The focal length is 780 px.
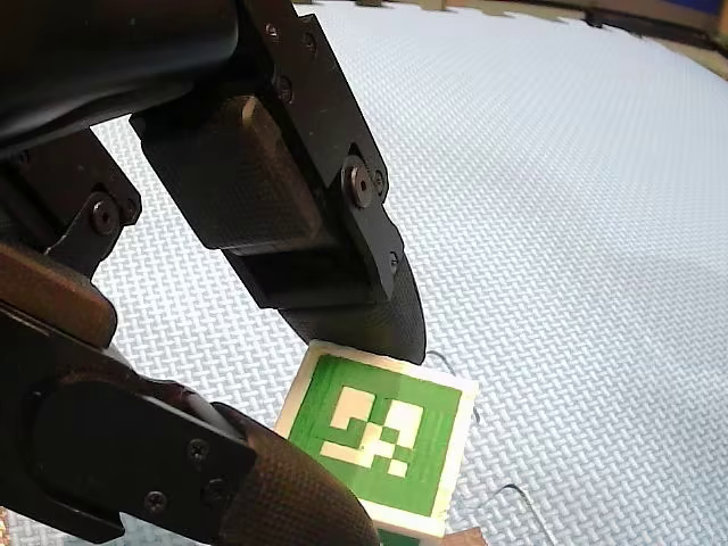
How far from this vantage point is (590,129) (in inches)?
16.04

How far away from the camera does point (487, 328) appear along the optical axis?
0.27 m

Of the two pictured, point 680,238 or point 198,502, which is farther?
point 680,238

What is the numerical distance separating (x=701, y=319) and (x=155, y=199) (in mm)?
232

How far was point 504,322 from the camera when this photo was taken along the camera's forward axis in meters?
0.27

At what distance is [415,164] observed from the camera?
13.66 inches

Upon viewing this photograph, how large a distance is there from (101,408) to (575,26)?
0.58 m

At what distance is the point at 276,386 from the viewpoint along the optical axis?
0.24m

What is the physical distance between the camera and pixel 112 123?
34.8 cm

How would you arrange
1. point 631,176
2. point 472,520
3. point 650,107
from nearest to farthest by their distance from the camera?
point 472,520 → point 631,176 → point 650,107

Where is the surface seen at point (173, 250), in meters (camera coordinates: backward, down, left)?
(-0.281, -0.020, 0.054)

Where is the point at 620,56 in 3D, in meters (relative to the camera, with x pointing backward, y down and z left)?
(-0.526, -0.194, -0.233)

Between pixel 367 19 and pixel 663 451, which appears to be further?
pixel 367 19

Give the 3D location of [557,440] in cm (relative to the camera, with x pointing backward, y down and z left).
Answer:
(-23.3, 4.3, -7.5)

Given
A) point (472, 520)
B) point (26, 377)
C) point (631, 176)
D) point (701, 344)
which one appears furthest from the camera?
point (631, 176)

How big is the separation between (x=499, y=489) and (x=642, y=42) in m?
0.51

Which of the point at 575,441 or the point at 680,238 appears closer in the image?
the point at 575,441

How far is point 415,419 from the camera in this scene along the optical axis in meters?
0.14

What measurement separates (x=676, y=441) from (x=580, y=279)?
86 millimetres

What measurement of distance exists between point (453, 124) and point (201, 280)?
0.18 m

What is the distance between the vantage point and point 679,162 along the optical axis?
397 mm

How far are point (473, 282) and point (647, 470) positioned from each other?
10.1 cm

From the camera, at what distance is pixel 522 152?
0.37 m
